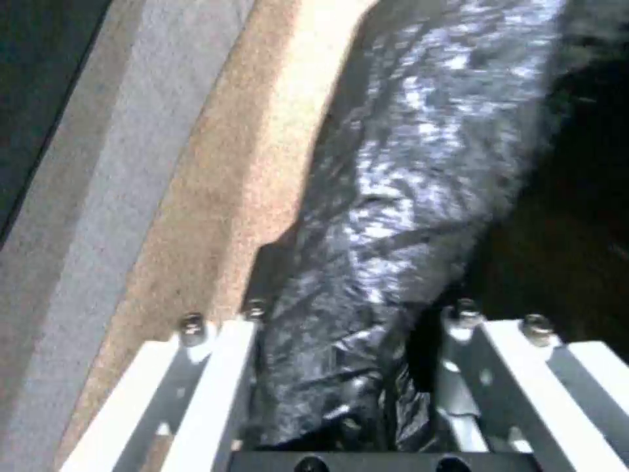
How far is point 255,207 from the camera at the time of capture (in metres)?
0.36

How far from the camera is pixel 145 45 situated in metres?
0.29

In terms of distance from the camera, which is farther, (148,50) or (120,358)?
(120,358)

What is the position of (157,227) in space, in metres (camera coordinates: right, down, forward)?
(-0.183, -0.010, 0.368)

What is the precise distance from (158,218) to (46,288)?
0.12 meters

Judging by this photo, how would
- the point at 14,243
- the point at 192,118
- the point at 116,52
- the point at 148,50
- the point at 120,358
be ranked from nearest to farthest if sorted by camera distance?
the point at 14,243 < the point at 116,52 < the point at 148,50 < the point at 120,358 < the point at 192,118

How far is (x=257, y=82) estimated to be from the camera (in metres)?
0.40

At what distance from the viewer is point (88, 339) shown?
1.070 feet

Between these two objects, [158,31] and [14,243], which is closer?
[14,243]

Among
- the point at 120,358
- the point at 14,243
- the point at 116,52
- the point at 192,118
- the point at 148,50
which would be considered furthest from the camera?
the point at 192,118

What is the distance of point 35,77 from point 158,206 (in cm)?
20.9

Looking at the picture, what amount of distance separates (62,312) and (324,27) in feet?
1.22

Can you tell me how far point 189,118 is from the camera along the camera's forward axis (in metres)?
0.39

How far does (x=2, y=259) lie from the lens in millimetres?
226

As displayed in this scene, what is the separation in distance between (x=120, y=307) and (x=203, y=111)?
19.7 cm

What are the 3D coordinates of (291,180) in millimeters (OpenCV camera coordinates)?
(-29, -50, 366)

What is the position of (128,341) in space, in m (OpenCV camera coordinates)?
(-0.201, 0.081, 0.341)

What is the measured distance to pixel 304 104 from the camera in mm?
388

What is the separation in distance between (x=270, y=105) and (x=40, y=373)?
303mm

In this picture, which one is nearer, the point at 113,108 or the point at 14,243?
the point at 14,243

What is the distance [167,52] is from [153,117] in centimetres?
5.1

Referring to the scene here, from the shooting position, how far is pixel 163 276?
0.35 metres

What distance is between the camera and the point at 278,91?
39.5cm
